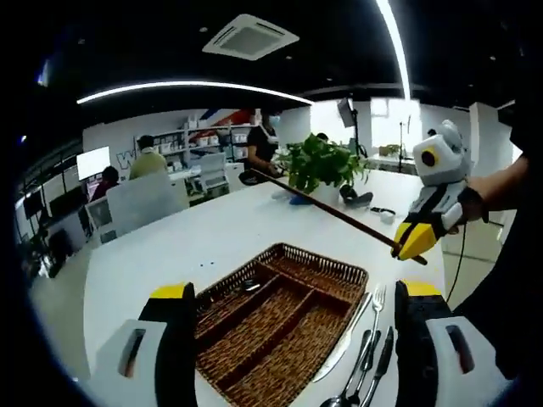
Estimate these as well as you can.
am i right that pixel (243, 352) is further from camera than pixel (400, 255)
A: No
B: Yes
Answer:
B: Yes
Which of pixel (204, 172) and pixel (174, 253) is at the front, depth-wise?
A: pixel (174, 253)
B: pixel (204, 172)
Answer:
A: pixel (174, 253)
I'm trying to tell which is farther from the camera, pixel (297, 97) or pixel (157, 153).
A: pixel (157, 153)
B: pixel (297, 97)
Answer:
B: pixel (297, 97)
Pixel (157, 153) and pixel (400, 255): distance?
A: 242.7 centimetres
B: 148.4 centimetres
C: 396.9 centimetres
Answer:
A: 242.7 centimetres
Pixel (427, 199) is how far from the camera?
A: 9.7 centimetres
B: 39.0 centimetres
C: 19.4 centimetres
D: 4.8 centimetres
Answer:
C: 19.4 centimetres
